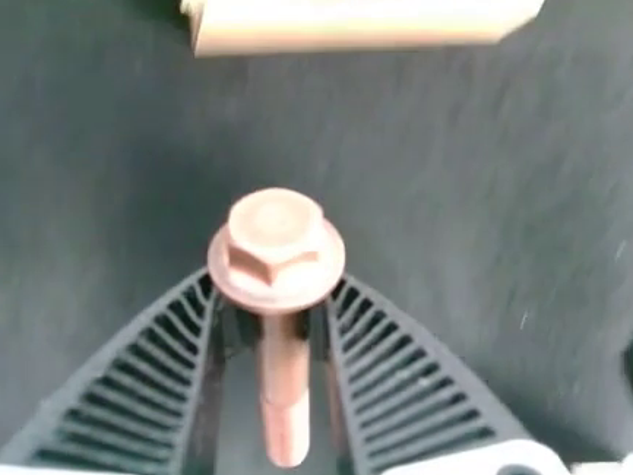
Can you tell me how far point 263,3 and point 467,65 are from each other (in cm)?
10.9

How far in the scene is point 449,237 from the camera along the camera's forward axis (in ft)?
0.979

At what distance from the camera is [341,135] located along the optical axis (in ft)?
0.976

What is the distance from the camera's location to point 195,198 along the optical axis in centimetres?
28.1

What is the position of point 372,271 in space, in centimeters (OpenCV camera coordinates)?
(2.4, 1.5, 28.9)

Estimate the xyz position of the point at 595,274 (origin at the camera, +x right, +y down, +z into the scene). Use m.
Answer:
(0.131, 0.017, 0.307)

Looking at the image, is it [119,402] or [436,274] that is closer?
[119,402]

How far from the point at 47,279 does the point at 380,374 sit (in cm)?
20.3

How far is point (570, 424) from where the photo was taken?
0.293 meters

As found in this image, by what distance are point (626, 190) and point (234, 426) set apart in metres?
0.214

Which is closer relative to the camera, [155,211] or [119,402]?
[119,402]

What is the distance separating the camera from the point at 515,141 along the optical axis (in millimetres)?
312

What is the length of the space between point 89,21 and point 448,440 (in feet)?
0.853

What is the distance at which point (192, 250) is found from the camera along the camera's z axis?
276 mm

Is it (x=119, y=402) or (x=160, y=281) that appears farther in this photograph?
(x=160, y=281)

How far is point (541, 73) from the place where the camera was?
32.2cm

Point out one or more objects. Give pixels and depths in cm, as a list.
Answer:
- bolt (275, 259): 9.7 cm

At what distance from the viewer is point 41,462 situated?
81 millimetres
